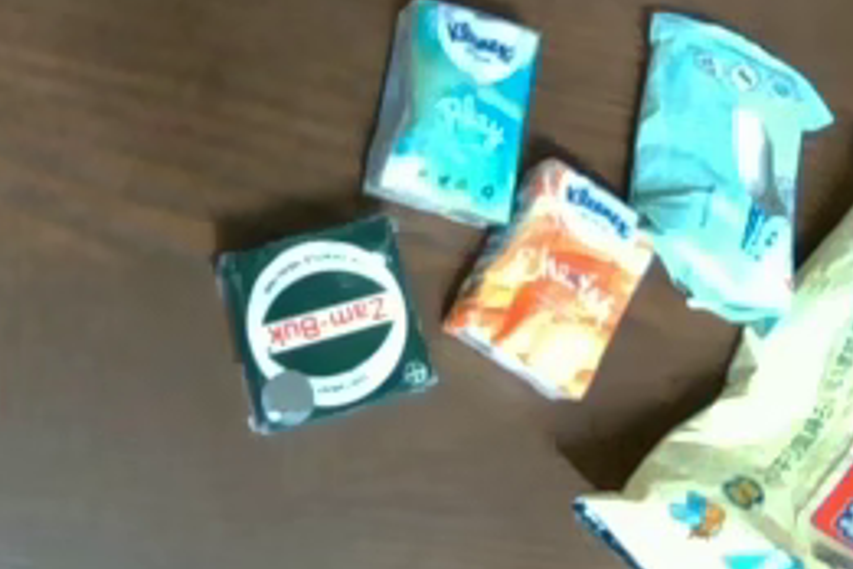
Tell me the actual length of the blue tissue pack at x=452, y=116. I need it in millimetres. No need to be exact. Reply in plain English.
Best guess, 74 mm.
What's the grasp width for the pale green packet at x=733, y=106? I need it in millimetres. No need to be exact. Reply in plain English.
I'd say 63 mm.
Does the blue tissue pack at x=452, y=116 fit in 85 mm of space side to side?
Yes.
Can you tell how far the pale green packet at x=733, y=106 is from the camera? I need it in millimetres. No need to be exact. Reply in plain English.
Depth: 406 mm.
